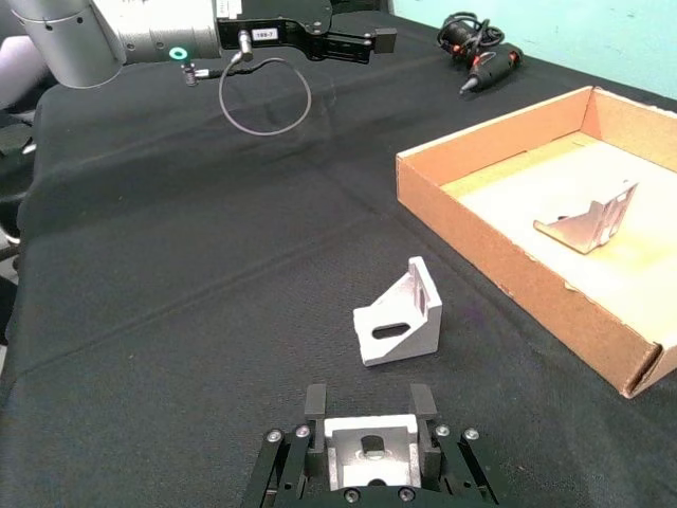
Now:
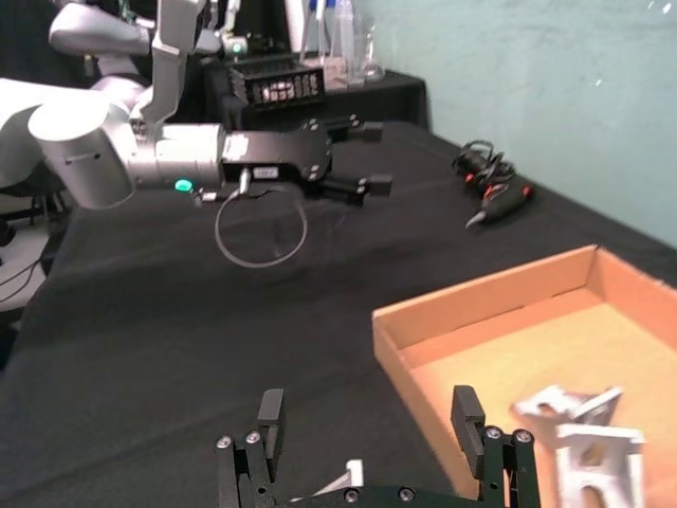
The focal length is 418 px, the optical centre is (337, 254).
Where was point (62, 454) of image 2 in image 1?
[116, 312]
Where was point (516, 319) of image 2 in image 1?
[524, 160]
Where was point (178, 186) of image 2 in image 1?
[173, 54]
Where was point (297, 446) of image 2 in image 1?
[345, 276]
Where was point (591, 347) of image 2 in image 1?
[595, 174]
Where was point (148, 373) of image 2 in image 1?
[178, 241]
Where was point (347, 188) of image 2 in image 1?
[353, 42]
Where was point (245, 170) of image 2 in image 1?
[244, 32]
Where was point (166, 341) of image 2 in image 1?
[187, 215]
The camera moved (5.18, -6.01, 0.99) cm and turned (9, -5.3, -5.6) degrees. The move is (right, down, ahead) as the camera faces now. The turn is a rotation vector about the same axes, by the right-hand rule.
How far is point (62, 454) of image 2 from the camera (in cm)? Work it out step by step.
In image 1: (116, 312)
Lens distortion: small
Corrected for the turn = (116, 312) rotated by (-9, 5.3, 5.6) degrees = (150, 357)
Disparity in y = 357 - 454 = -97 px
Pixels from centre = 357 - 254 = 103 px
Depth = (focal length * move down - pixels from centre * move ahead) / disparity = (418 * (-6.01) - 103 * 0.99) / (-97) = (-2512.18 - 101.97) / (-97) = -2614.15 / (-97) = 26.9 cm
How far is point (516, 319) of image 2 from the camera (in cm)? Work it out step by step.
In image 1: (524, 160)
Lens distortion: small
Corrected for the turn = (524, 160) rotated by (-9, 5.3, 5.6) degrees = (574, 245)
Disparity in y = 245 - 319 = -74 px
Pixels from centre = 245 - 254 = -9 px
Depth = (focal length * move down - pixels from centre * move ahead) / disparity = (418 * (-6.01) - (-9) * 0.99) / (-74) = (-2512.18 - (-8.91)) / (-74) = -2503.27 / (-74) = 33.8 cm
